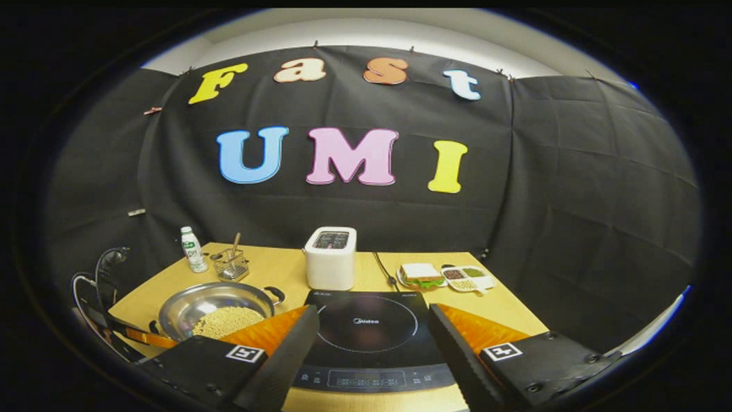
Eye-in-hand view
**Next, the distance between pixel x=412, y=319 and the cooktop @ x=371, y=338.
[A] 20 centimeters
[B] 11 centimeters**
B

**If I'm looking through this camera, how far away is the cooktop @ x=371, y=338?
[A] 31 centimeters
[B] 11 centimeters
[C] 6 centimeters
[D] 18 centimeters**
A

**what is distance between pixel x=436, y=378 and pixel x=531, y=271
[A] 41 centimeters
[B] 87 centimeters**
B

**Work out how far pixel x=386, y=125 is from the camera's viewpoint.
[A] 79 centimeters
[B] 37 centimeters**
A

